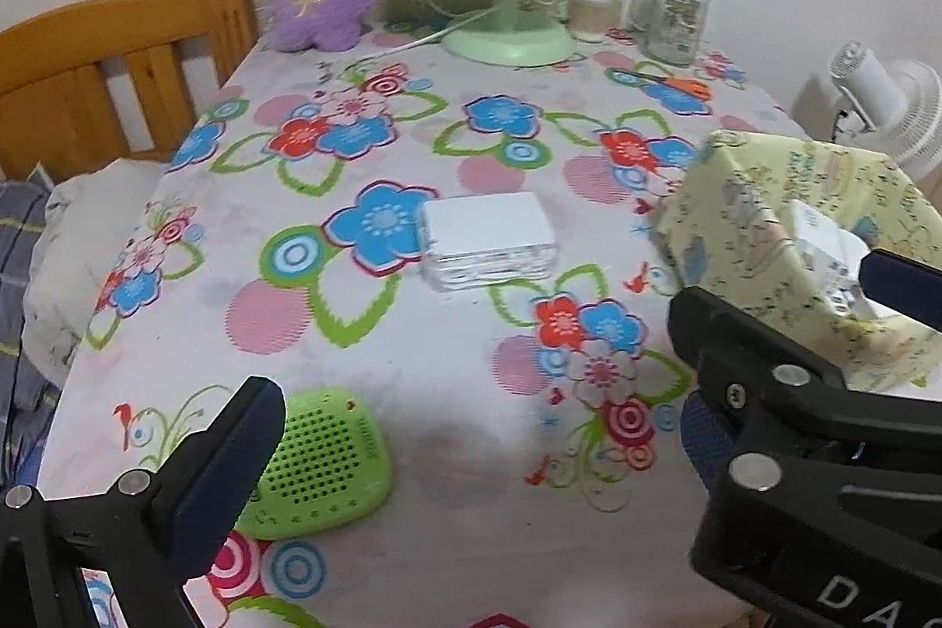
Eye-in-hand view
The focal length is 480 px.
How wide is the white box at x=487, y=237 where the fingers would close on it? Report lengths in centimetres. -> Looks like 5.8 centimetres.
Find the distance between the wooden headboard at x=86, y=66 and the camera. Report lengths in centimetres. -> Maybe 55.1 centimetres.
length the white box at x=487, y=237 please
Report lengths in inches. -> Best guess, 3.2 inches.
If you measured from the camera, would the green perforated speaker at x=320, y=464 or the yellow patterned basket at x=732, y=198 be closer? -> The green perforated speaker is closest.
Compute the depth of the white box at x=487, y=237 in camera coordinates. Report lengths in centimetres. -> It's about 28.9 centimetres away.
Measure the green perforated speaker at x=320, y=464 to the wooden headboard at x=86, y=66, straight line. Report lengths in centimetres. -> Looks like 78.4 centimetres.
